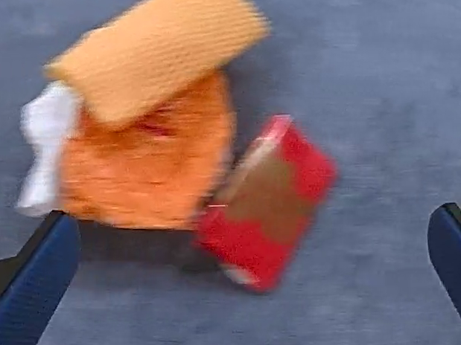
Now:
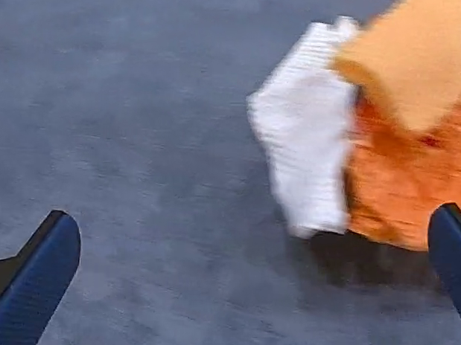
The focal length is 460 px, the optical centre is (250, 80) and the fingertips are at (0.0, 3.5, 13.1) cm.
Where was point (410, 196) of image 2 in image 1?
[123, 180]
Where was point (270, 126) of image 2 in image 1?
[40, 129]
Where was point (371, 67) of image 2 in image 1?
[71, 70]
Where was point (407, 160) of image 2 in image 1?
[127, 148]
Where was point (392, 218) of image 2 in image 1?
[94, 198]
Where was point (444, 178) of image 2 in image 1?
[174, 163]
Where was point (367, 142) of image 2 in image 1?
[79, 135]
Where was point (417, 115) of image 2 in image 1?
[115, 108]
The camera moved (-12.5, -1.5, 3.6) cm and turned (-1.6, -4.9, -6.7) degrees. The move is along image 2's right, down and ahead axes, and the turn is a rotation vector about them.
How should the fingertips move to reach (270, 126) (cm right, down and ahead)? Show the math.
In image 1: (40, 129)
Lens distortion: too large to triangulate
Depth ≈ 24.5 cm
Right of the camera = (x - centre x) × depth / focal length = (270 - 250) × 24.5 / 460 = 1.1 cm
Down from the camera = (y - centre y) × depth / focal length = (126 - 80) × 24.5 / 460 = 2.5 cm
From the fingertips = (right, down, depth) - fingertips = (1.1, 2.5, 24.5) - (0.0, 3.5, 13.1) = (1.1, -1.0, 11.4) cm
Is that point where the fingertips would close? no
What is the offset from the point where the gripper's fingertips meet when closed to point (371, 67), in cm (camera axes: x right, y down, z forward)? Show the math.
In image 1: (71, 70)
Lens distortion: large, but it mostly cancels out here
Corrected for the turn = (71, 70) rotated by (1.6, 4.9, 6.7) degrees = (118, 40)
Disparity in x = 118 - 371 = -253 px
Pixels from centre = 118 - 250 = -132 px
Depth = (focal length × move right - pixels from centre × move ahead) / disparity = (460 × (-12.5) - (-132) × 3.6) / (-253) = (-5750 - (-475.2)) / (-253) = -5274.8 / (-253) = 20.8 cm
Right of the camera = (x - centre x) × depth / focal length = (371 - 250) × 20.8 / 460 = 5.5 cm
Down from the camera = (y - centre y) × depth / focal length = (67 - 80) × 20.8 / 460 = -0.6 cm
From the fingertips = (right, down, depth) - fingertips = (5.5, -0.6, 20.8) - (0.0, 3.5, 13.1) = (5.5, -4.1, 7.7) cm
Is that point where the fingertips would close? no
